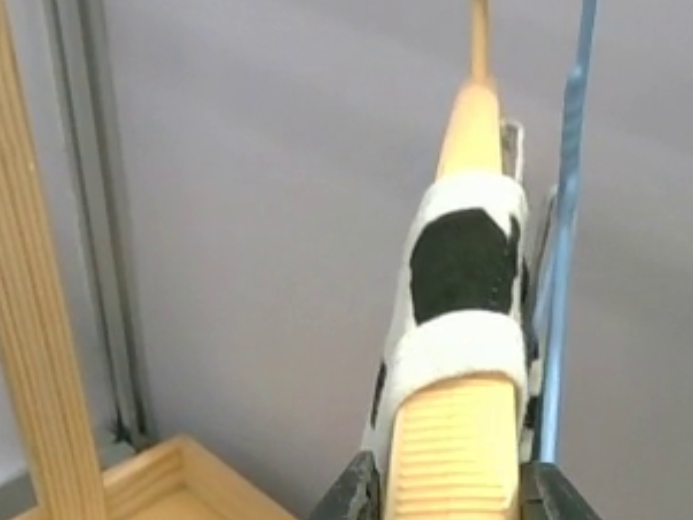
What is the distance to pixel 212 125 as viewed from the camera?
2.288 ft

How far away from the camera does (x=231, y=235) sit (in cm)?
73.0

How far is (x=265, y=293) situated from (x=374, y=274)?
126mm

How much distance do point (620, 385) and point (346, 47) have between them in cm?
26.5

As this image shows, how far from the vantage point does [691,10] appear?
0.416 m

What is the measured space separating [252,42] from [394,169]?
138 mm

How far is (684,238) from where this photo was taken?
17.85 inches

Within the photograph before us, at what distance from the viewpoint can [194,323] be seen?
32.10 inches

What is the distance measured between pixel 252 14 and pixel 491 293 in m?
0.507

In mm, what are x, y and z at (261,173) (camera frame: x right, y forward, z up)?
(-59, 678, 60)

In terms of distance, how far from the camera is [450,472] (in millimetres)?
126

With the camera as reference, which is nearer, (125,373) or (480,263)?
(480,263)

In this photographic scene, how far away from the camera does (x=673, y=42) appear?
427 millimetres

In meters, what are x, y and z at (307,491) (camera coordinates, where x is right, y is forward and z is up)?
(-0.034, 0.785, -0.202)

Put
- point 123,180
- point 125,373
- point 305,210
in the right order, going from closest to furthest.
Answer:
point 305,210 < point 123,180 < point 125,373

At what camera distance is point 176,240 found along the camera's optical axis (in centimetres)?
78.9

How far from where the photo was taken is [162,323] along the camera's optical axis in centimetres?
85.4

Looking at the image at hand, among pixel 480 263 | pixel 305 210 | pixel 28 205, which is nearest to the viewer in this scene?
pixel 480 263

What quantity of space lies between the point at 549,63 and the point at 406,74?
0.100m

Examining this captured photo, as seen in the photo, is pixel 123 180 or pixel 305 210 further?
pixel 123 180

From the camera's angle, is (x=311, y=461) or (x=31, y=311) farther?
(x=311, y=461)

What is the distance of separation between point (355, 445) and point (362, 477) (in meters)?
0.588

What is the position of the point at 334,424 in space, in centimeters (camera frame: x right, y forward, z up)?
(-0.9, 72.1, -13.1)
